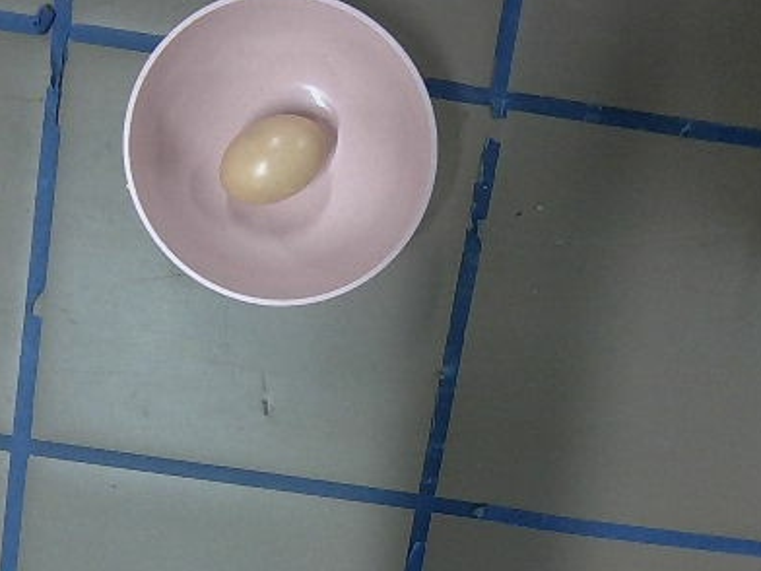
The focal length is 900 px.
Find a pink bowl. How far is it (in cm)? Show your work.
Pixel: (263, 51)
Edge pixels: (125, 146), (435, 146)
Size in the image = 435 - 125 = 310 px
Actual size ~ 15.0 cm
Depth = focal length * actual size / size in the image = 900 * 15.0 / 310 = 43.5 cm
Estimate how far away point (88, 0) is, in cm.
48.1
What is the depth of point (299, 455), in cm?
53.0
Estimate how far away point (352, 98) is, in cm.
47.6
